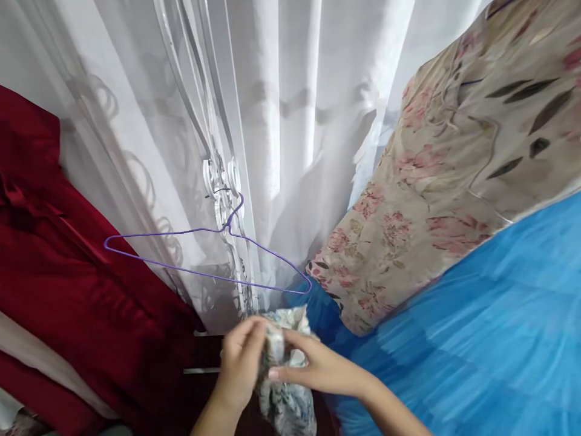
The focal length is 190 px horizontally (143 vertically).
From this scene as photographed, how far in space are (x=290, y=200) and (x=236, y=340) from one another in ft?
1.631

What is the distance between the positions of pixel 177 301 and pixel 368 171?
3.583 feet

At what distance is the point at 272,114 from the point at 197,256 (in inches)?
27.63

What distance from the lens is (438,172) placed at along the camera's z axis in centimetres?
41.5

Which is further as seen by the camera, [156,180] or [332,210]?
[332,210]

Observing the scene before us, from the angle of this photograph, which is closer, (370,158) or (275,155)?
(275,155)

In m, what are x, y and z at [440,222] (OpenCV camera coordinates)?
(0.264, 0.009, 0.397)

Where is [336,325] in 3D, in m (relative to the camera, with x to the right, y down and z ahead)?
(0.152, 0.497, 0.715)

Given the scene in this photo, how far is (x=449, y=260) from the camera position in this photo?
391 mm

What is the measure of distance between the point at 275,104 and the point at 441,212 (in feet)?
1.511

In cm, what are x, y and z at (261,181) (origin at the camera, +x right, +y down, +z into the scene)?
(-8.7, -14.1, 54.4)

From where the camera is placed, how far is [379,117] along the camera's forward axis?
0.557m

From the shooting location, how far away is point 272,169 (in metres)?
0.539

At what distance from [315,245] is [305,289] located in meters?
0.263

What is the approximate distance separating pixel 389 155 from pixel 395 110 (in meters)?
0.206

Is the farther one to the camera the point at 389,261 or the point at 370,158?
the point at 370,158

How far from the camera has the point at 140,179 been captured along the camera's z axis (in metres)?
0.450

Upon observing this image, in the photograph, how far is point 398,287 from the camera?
0.484 m

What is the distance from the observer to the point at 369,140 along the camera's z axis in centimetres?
58.0

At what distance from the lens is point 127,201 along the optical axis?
21.27 inches

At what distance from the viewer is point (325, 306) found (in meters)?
0.768
